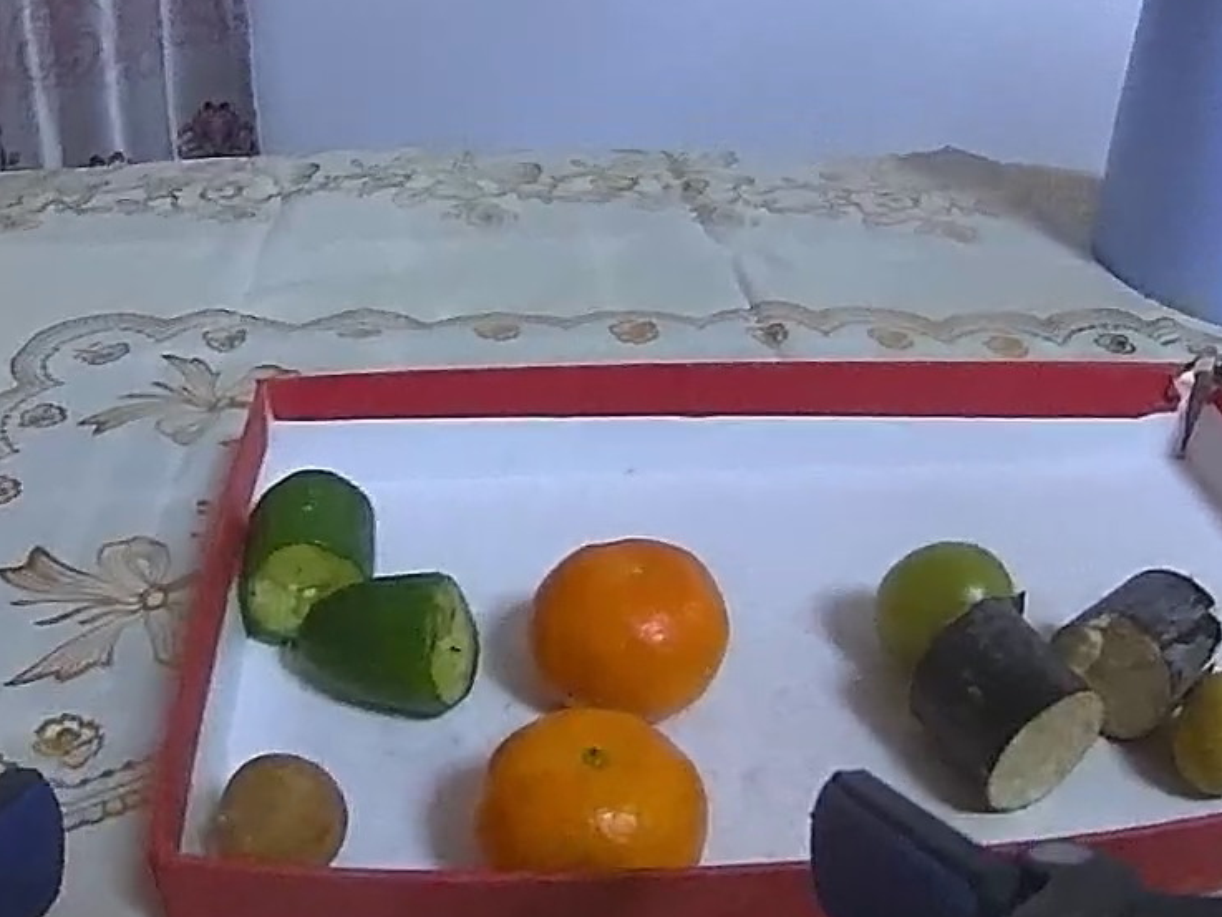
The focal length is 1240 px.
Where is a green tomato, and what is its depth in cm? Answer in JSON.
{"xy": [939, 581], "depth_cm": 27.6}
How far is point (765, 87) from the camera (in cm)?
115.2
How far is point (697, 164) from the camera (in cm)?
67.1
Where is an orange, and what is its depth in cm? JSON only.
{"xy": [625, 619], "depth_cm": 26.4}
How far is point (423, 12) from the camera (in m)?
1.255
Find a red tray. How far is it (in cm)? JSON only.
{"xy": [1086, 470], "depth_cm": 36.7}
